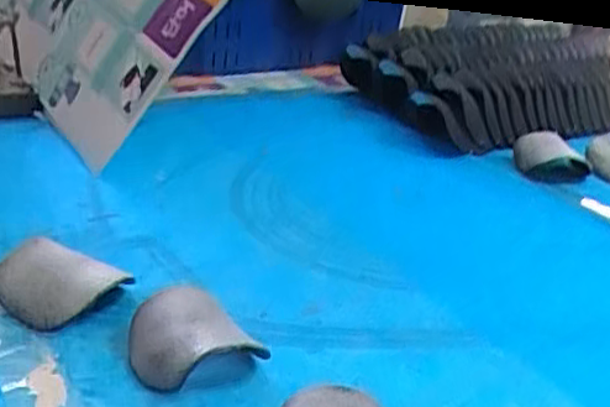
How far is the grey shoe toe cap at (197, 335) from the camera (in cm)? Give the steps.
Edges: (140, 382), (259, 341)
Actual size ~ 9.2 cm
Apparent size = sqrt((259 - 140)**2 + (382 - 341)**2) = 126 px
Focal length ~ 760 px
Depth = focal length * actual size / apparent size = 760 * 9.2 / 126 = 55.5 cm
